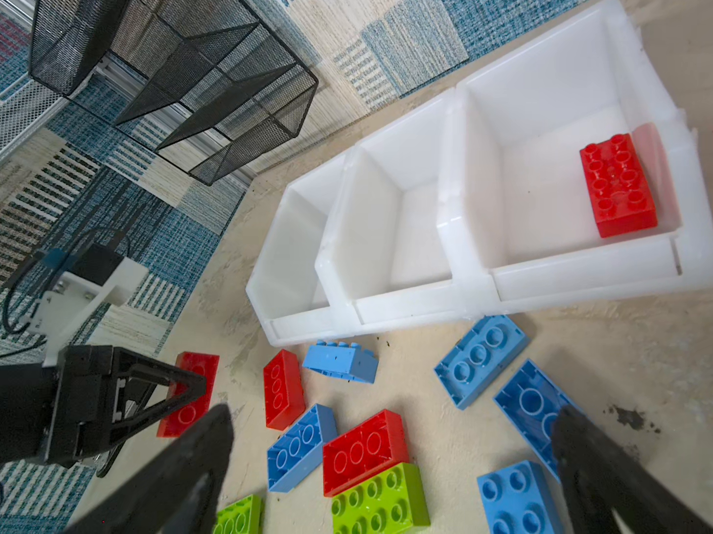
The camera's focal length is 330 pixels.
Operator: Put a dot at the midpoint of the blue brick near (531,400) and the light blue lego near (338,359): is the light blue lego near (338,359) to the dot's right or left?
(a) left
(b) right
Robot: a
Operator: Moving a pointer leftward across the image, is the blue brick near (531,400) reached after the lime brick near (381,506)?
(a) no
(b) yes
Robot: a
Operator: Looking from the bottom of the picture upward, is the blue brick near (531,400) seen later than the lime brick near (381,506)?
(a) no
(b) yes
Robot: b
